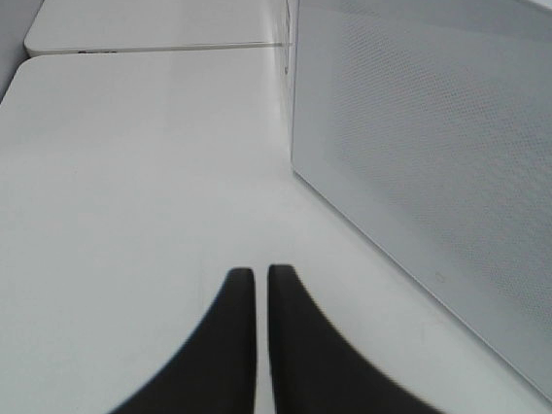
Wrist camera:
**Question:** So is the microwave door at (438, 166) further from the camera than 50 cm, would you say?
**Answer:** no

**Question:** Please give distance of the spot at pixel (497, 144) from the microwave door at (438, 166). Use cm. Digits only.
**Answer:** 4.9

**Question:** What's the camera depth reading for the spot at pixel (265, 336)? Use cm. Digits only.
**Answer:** 38.4

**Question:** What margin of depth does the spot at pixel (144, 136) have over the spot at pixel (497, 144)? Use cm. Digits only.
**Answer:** 26.8

